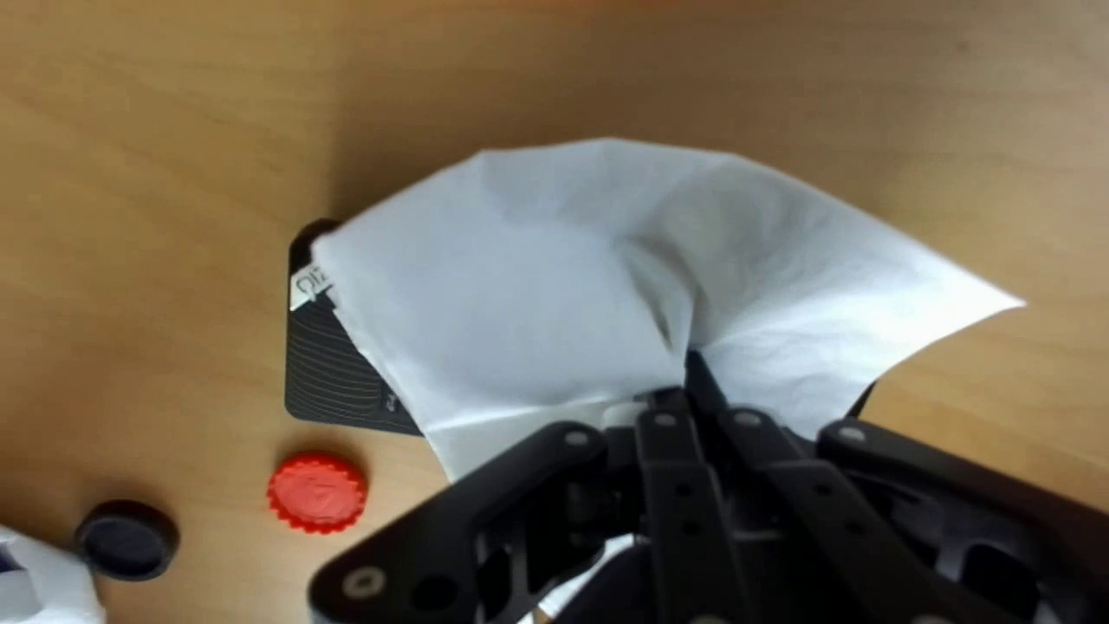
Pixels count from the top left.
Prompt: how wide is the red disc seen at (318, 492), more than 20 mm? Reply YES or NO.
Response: YES

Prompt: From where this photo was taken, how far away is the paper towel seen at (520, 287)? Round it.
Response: 16 cm

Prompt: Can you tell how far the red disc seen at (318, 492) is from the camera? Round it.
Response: 21 cm

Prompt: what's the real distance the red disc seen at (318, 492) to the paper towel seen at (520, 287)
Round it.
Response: 11 cm

